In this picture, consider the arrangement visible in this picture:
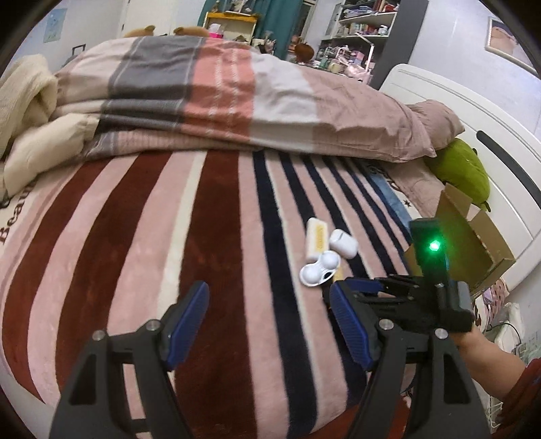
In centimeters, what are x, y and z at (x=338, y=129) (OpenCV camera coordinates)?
(17.7, -25.2, 46.6)

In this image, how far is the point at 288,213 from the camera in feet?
1.144

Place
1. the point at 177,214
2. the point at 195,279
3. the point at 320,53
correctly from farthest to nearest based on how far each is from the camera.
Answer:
the point at 320,53, the point at 177,214, the point at 195,279

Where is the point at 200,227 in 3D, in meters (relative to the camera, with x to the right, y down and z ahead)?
(-0.096, -0.002, 0.274)

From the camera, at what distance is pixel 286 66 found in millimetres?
475

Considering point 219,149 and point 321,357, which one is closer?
point 321,357

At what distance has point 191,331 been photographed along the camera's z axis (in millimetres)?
84

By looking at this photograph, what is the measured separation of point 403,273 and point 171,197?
1.396 feet

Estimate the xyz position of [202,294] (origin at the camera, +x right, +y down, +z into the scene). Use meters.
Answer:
(-0.036, 0.036, 0.104)

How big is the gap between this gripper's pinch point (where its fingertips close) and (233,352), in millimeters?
103

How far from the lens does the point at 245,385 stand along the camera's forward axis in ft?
0.504

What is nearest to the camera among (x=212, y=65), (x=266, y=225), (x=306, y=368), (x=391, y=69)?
(x=306, y=368)

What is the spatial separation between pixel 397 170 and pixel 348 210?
366mm

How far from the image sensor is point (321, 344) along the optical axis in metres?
0.203

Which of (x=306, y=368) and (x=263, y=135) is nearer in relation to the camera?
(x=306, y=368)

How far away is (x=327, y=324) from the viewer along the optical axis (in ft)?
0.735

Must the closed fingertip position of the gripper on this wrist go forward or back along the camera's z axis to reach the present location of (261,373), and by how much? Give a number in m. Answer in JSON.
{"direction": "forward", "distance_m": 0.036}

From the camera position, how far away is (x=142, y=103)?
0.315 m

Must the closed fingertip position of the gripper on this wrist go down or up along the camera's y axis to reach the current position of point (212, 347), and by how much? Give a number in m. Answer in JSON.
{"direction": "down", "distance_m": 0.081}

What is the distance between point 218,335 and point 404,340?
0.568ft

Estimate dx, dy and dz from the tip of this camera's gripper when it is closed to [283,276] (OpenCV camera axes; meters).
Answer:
(0.018, 0.026, 0.128)

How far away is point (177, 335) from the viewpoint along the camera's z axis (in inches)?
2.74

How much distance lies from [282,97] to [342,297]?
48.3 centimetres

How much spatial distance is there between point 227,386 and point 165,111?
18.52 inches

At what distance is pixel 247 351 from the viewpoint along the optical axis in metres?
0.179

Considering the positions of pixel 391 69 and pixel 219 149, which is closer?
pixel 219 149

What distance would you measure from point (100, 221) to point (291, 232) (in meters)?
0.292
